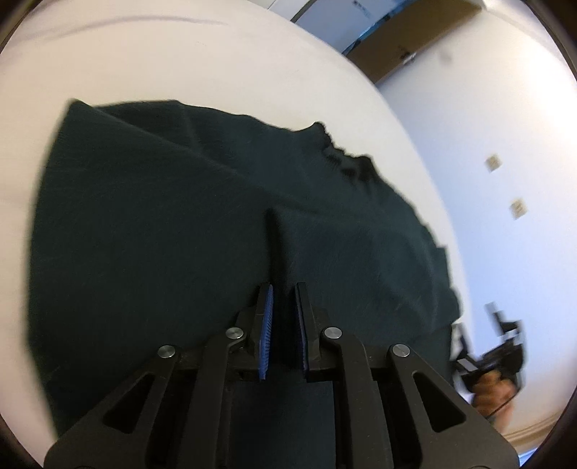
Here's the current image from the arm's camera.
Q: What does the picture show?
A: A gripper's wrist camera looks down at a dark piece of clothing spread on a pale surface, with another gripper visible at the right edge.
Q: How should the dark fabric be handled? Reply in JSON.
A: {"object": "dark fabric", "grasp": "pinch an edge or fold between the fingertips", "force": "gentle but firm", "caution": "lift slowly to avoid bunching or snagging"}
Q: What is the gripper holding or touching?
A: Apparently a fold of dark fabric
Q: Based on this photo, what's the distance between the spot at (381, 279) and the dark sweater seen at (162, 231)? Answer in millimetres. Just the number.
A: 177
